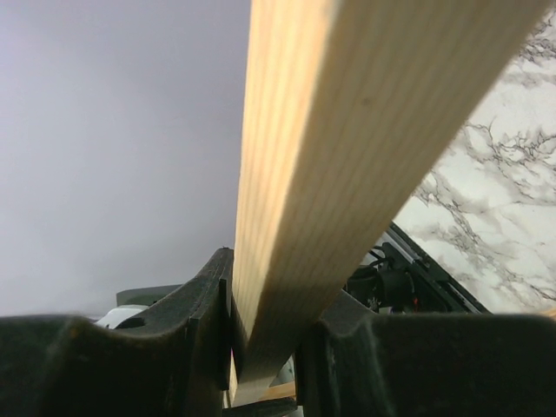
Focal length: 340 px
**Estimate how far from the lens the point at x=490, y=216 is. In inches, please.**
16.4 inches

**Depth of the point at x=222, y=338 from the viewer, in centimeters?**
9.5 centimeters

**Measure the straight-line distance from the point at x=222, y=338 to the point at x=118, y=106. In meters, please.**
0.655 meters

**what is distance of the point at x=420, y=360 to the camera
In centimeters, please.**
3.1 centimeters

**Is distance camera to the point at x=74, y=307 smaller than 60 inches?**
Yes

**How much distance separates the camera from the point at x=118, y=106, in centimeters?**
63.6 centimeters

